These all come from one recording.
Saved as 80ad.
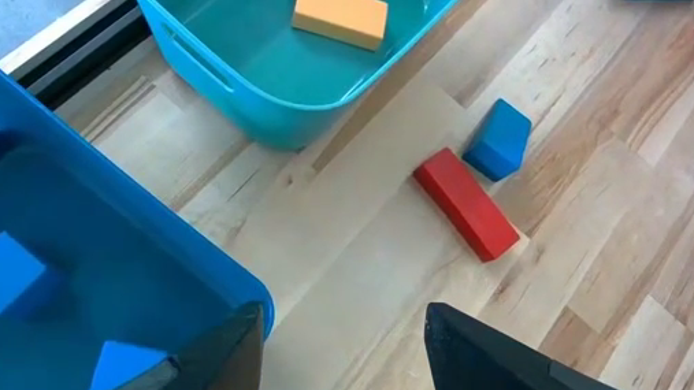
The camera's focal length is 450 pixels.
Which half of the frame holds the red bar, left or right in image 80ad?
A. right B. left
A
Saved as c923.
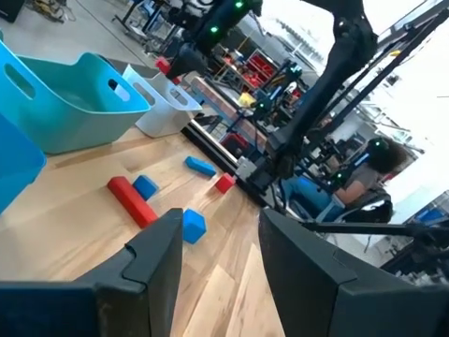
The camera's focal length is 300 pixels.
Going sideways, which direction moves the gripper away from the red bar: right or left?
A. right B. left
A
